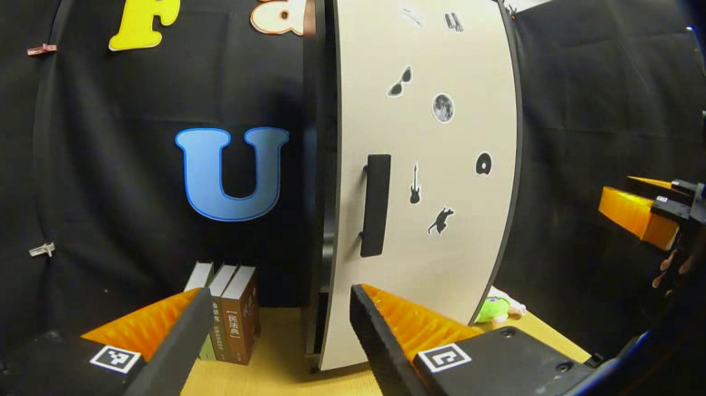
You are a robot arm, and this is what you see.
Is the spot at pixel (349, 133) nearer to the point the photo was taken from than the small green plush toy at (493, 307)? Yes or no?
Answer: Yes.
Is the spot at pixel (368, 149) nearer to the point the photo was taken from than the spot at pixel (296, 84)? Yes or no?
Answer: Yes.
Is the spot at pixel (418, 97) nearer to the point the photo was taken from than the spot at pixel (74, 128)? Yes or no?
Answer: Yes.
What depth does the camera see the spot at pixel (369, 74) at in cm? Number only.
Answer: 34.3
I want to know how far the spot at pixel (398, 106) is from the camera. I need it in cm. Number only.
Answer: 37.0
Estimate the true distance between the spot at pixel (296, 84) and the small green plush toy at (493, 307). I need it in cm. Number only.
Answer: 93.0
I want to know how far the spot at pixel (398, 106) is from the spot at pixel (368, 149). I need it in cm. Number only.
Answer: 7.9
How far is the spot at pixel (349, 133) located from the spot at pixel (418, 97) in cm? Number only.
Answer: 11.9
